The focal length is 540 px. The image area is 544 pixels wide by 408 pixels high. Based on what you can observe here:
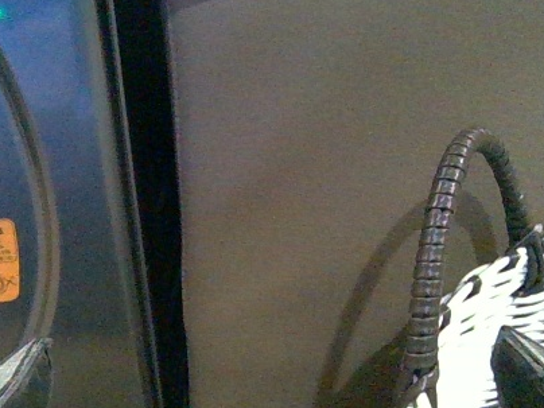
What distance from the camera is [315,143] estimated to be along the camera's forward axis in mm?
309

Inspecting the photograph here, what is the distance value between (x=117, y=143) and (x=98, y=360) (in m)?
0.158

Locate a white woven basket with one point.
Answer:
(477, 358)

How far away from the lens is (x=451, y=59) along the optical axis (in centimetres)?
29.1

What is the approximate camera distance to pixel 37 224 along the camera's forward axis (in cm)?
30.0

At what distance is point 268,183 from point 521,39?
150 millimetres

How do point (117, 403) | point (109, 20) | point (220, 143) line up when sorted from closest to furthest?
point (109, 20) → point (220, 143) → point (117, 403)

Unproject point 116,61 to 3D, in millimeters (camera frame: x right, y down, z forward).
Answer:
(-79, -72, 267)

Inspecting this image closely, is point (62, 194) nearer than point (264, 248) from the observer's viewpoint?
Yes

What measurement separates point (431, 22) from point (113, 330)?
10.16 inches

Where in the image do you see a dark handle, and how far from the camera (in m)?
(435, 233), 0.211 m

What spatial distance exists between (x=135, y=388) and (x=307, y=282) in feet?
0.468

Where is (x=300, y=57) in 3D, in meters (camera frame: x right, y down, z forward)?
(0.015, -0.076, 0.285)

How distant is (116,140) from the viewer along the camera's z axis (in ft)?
0.924

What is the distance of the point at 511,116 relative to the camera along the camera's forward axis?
0.307 meters

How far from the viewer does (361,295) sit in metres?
0.363

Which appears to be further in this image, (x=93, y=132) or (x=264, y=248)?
(x=264, y=248)

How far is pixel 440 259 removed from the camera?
0.210m

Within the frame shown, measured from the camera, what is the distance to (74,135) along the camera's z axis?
0.898 feet
